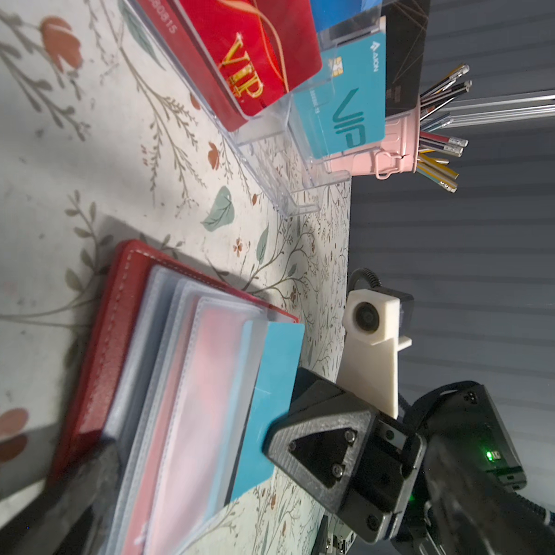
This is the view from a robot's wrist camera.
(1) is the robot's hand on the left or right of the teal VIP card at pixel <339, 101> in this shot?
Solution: left
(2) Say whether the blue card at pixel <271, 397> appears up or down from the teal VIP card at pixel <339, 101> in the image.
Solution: down
